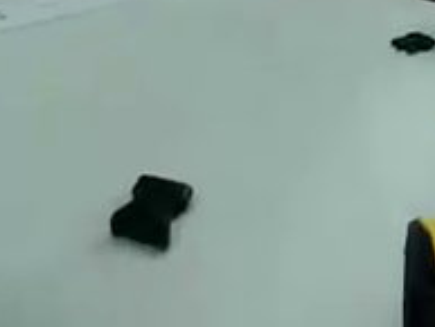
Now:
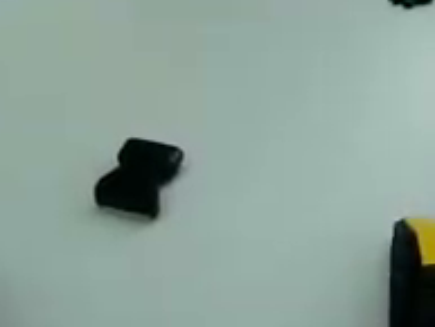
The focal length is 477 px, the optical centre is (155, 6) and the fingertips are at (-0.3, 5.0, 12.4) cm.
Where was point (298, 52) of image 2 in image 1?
[303, 92]
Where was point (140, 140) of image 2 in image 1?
[153, 177]
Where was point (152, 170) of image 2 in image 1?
[164, 204]
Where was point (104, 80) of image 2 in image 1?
[117, 117]
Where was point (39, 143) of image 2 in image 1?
[54, 175]
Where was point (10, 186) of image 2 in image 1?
[25, 214]
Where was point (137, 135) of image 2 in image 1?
[150, 172]
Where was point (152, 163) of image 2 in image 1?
[164, 198]
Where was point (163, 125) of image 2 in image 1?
[173, 162]
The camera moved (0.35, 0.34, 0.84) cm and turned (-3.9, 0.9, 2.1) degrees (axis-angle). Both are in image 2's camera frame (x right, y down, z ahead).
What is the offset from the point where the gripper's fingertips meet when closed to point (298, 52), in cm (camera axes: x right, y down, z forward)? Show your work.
Match in image 1: (303, 92)
Lens distortion: small
Corrected for the turn = (303, 92) rotated by (3.9, -0.9, -2.1) degrees = (296, 53)
Disparity in x = 296 - 298 = -2 px, too small to triangulate
Depth ≈ 21.6 cm
Right of the camera ≈ 6.7 cm
Down from the camera ≈ 2.2 cm
Offset = (right, down, depth) - fingertips = (6.7, 2.2, 21.6) - (-0.3, 5.0, 12.4) = (7.0, -2.8, 9.2) cm
Would closing now pinch that exact spot? no
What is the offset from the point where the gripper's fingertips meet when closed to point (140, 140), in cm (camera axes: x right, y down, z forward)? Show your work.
Match in image 1: (153, 177)
Lens distortion: small
Corrected for the turn = (153, 177) rotated by (3.9, -0.9, -2.1) degrees = (151, 141)
Disparity in x = 151 - 140 = 11 px
Pixels from centre = 151 - 155 = -4 px
Depth = (focal length · move right - pixels from centre · move ahead) / disparity = (477 · 0.35 - (-4) · 0.84) / 11 = (166.95 - (-3.36)) / 11 = 170.31 / 11 = 15.5 cm
Right of the camera = (x - centre x) · depth / focal length = (140 - 155) · 15.5 / 477 = -0.5 cm
Down from the camera = (y - centre y) · depth / focal length = (140 - 6) · 15.5 / 477 = 4.4 cm
Offset = (right, down, depth) - fingertips = (-0.5, 4.4, 15.5) - (-0.3, 5.0, 12.4) = (-0.2, -0.6, 3.1) cm
Would closing now pinch that exact spot? no
